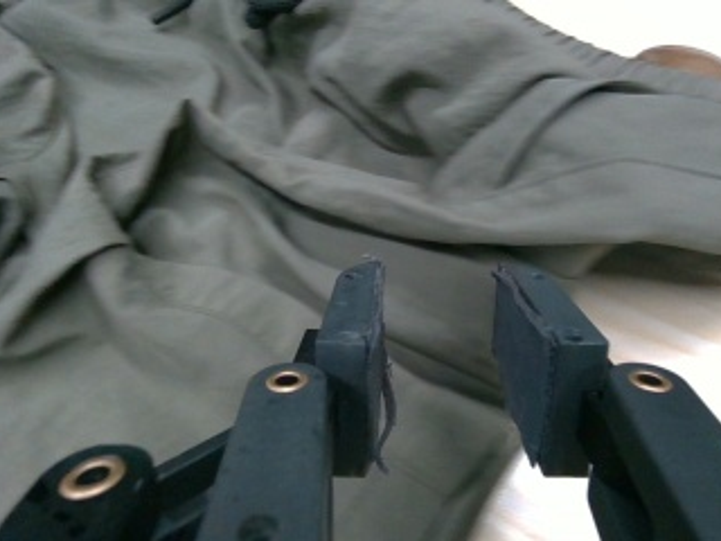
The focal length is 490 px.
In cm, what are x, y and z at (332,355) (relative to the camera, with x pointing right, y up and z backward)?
(-0.4, -1.2, -7.2)

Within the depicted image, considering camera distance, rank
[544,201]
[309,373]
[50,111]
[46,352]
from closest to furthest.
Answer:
1. [309,373]
2. [544,201]
3. [46,352]
4. [50,111]

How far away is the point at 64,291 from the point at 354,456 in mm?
126

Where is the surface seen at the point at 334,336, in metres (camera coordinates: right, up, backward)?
(-0.004, -0.010, -0.073)

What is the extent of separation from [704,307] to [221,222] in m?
0.17

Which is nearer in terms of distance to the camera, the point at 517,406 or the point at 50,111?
the point at 517,406

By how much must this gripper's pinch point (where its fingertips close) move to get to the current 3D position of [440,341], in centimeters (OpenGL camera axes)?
(0.3, -1.0, -1.3)

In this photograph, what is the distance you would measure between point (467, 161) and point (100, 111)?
0.590 ft

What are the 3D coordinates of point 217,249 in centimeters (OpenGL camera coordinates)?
(-4.7, 0.7, -16.6)

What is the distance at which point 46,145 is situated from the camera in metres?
0.21

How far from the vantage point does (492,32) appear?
0.14m

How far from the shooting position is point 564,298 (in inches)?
3.18

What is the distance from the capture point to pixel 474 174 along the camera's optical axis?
0.14 metres

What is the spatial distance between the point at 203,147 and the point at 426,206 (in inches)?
3.46

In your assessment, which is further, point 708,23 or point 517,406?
point 708,23

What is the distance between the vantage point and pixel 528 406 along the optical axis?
7.8 cm

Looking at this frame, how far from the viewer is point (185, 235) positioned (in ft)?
0.55

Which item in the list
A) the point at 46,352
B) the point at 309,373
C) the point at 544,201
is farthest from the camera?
the point at 46,352

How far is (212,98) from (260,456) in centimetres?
20.0

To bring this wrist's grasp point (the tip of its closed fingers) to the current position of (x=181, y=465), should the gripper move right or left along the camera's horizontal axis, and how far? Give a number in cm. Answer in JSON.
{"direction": "left", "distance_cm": 4.0}

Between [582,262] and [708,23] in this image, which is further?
[708,23]

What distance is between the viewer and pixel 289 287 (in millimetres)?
157

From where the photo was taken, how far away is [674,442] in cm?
5.3

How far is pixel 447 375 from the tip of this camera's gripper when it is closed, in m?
0.02

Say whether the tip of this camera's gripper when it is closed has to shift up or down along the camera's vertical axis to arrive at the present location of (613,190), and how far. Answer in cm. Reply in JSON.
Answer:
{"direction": "up", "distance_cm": 2.7}

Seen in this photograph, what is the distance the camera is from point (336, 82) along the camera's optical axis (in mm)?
186

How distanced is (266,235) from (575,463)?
11.9cm
